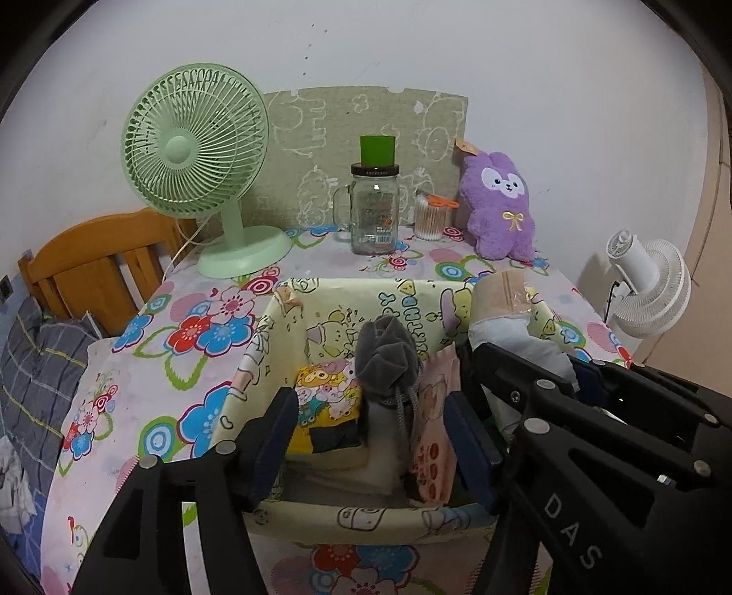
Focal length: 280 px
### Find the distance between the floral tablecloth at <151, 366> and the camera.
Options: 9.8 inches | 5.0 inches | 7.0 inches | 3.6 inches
9.8 inches

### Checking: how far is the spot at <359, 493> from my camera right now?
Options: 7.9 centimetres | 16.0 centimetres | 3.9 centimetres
16.0 centimetres

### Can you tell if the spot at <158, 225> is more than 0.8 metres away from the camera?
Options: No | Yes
No

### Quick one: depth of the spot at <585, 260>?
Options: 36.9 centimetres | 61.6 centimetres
61.6 centimetres

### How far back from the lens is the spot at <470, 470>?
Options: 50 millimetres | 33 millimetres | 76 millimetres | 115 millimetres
76 millimetres

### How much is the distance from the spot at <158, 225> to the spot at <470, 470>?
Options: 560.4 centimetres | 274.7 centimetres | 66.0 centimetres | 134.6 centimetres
66.0 centimetres

